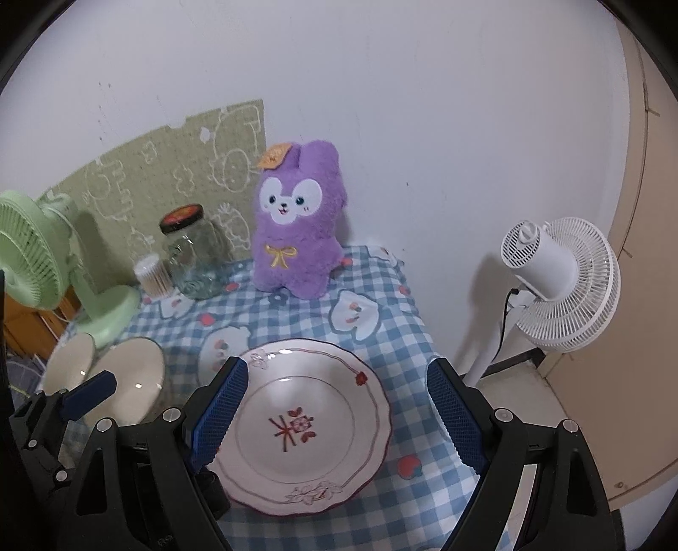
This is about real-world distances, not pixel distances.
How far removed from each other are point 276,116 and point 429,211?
0.320 metres

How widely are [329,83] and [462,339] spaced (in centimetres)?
75.3

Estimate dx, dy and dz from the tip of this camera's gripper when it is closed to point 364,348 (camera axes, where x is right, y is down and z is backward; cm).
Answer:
(3.0, 2.9, -16.4)

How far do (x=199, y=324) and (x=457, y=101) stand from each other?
555 millimetres

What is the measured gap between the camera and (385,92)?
1.031ft

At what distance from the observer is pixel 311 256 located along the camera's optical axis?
336 millimetres

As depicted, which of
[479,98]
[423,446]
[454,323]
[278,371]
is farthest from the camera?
[454,323]

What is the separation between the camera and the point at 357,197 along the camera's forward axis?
0.423 m

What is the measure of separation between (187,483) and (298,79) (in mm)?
433

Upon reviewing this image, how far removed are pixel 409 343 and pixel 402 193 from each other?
27.4 centimetres

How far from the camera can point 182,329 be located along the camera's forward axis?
333mm

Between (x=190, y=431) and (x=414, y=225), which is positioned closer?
(x=190, y=431)

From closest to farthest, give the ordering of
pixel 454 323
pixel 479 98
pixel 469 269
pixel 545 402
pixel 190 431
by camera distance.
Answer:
pixel 190 431
pixel 479 98
pixel 469 269
pixel 454 323
pixel 545 402

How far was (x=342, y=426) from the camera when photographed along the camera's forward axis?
0.714ft

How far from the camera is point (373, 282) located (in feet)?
1.263

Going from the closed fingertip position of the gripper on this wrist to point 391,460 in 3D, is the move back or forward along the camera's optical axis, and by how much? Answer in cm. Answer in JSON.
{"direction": "forward", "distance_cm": 6.4}

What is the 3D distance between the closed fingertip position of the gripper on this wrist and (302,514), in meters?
0.129

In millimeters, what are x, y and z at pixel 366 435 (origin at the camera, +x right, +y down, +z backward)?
(25, 122, -197)

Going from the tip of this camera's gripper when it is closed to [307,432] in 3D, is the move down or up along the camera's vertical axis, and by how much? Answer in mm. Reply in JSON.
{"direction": "down", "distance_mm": 95}

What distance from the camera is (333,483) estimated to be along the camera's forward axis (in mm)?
164

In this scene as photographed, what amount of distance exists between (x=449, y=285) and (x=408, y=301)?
0.933 feet

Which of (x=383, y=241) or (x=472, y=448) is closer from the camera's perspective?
(x=472, y=448)

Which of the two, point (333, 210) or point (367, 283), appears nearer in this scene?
point (333, 210)

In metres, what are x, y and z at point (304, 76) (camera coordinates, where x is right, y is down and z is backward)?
(-0.048, -0.315, -0.285)

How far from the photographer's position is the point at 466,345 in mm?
767

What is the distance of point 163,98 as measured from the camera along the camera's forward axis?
9.92 inches

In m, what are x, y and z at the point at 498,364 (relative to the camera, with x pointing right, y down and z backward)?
(0.717, 0.324, -0.962)
